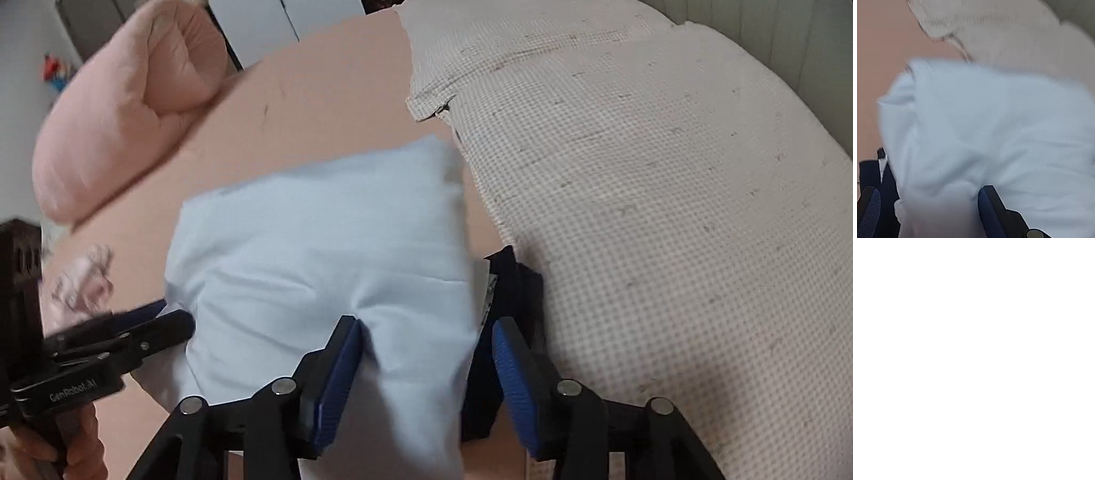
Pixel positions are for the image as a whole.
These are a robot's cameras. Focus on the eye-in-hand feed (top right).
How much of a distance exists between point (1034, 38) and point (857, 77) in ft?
1.334

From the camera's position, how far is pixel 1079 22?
586 millimetres

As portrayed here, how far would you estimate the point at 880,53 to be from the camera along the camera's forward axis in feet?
1.137

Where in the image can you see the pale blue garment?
(992, 168)

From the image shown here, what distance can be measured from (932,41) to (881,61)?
0.426ft

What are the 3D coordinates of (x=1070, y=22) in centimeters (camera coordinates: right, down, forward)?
(29.0, -27.9, 60.5)

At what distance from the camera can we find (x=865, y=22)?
384 millimetres

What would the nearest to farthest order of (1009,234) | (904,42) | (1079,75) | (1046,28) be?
(1009,234) < (904,42) < (1079,75) < (1046,28)

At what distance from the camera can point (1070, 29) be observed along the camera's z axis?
0.602m

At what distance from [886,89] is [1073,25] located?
0.574 meters

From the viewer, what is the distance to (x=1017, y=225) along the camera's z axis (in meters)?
0.089

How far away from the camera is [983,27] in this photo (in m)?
0.490

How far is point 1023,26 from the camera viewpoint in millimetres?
547

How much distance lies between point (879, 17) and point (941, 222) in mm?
439

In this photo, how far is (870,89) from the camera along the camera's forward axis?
11.50 inches

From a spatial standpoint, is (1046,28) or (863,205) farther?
(1046,28)

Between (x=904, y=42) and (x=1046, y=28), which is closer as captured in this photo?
(x=904, y=42)

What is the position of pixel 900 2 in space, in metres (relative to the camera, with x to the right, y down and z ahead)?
(-0.168, -0.285, 0.491)
